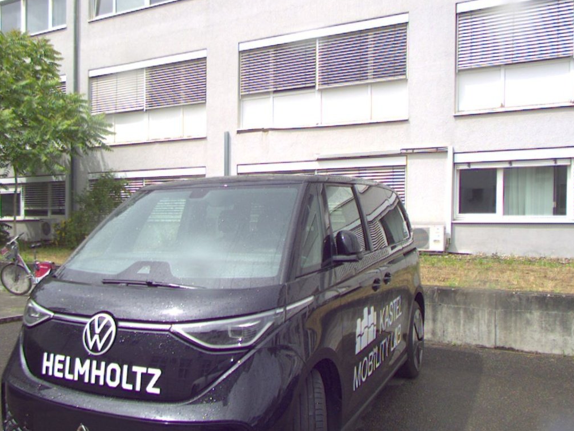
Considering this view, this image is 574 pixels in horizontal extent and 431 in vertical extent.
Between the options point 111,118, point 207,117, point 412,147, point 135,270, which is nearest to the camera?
point 135,270

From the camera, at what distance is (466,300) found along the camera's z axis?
23.9ft

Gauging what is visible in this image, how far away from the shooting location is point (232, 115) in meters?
14.7

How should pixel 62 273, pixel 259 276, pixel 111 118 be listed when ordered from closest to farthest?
pixel 259 276
pixel 62 273
pixel 111 118

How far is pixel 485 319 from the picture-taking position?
7.20m

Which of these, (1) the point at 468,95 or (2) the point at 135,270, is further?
(1) the point at 468,95

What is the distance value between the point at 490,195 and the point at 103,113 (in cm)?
904

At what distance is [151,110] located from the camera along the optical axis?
52.5 ft

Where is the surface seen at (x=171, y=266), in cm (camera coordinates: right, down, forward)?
(-68, 29, 324)

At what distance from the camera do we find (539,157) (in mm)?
12148

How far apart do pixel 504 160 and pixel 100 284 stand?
35.3 feet

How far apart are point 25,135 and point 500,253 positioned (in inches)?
411

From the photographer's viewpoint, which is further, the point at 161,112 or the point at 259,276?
the point at 161,112

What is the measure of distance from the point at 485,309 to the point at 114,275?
527 centimetres

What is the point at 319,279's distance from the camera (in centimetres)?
322

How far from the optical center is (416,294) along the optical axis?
6260 millimetres

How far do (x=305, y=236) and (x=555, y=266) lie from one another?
8.06 meters

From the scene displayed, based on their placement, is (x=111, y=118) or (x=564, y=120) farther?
(x=111, y=118)

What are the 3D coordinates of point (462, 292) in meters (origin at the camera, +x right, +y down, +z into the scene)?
(2.11, 0.92, 7.31)

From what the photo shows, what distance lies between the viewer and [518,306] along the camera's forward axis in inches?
278

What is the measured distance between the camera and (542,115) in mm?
12082

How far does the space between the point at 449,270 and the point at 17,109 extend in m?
10.0

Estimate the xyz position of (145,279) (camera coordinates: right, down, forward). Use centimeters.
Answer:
(-81, 35, 313)
